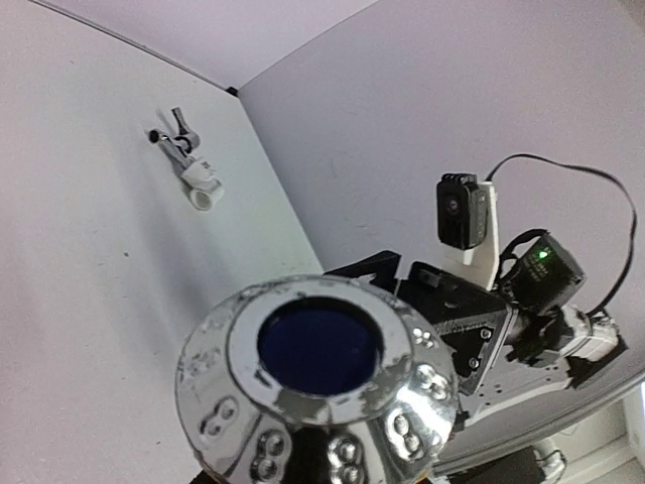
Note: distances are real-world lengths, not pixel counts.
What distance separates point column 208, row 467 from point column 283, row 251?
Straight line: 52.3 cm.
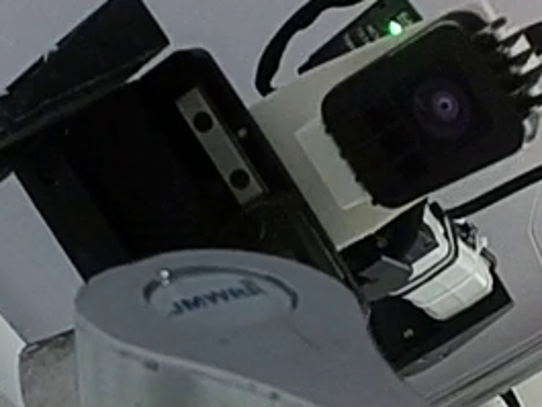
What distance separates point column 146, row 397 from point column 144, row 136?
Straight line: 14.8 cm.
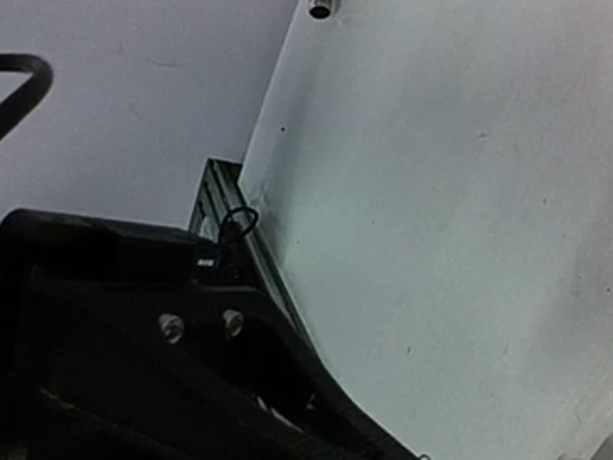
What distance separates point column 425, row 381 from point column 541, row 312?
Straight line: 9.5 cm.
